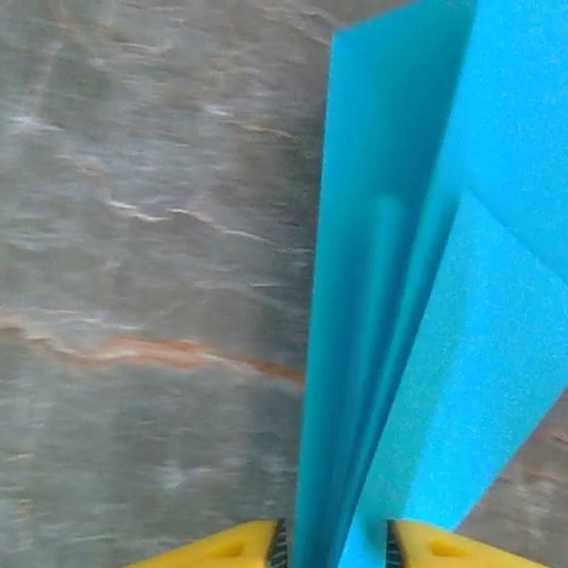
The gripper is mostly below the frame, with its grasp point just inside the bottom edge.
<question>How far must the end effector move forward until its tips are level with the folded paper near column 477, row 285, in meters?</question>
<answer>0.037 m</answer>
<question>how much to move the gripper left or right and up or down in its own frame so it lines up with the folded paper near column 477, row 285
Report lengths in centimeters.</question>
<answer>right 2.8 cm, then up 3.3 cm</answer>
